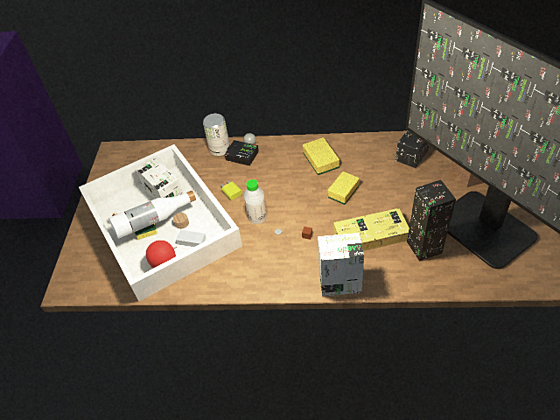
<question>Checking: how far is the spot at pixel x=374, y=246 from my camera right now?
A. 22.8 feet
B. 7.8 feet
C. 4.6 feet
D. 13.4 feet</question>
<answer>C.</answer>
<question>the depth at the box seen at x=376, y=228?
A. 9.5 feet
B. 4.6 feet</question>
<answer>B.</answer>
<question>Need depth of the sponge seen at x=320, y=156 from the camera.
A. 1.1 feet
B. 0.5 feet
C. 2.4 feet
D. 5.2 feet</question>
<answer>D.</answer>
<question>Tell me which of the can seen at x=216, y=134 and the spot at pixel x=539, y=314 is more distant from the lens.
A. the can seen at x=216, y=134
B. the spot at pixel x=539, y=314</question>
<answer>B.</answer>
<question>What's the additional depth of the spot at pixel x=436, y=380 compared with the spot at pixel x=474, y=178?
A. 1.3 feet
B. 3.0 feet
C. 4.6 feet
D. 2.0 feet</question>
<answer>D.</answer>
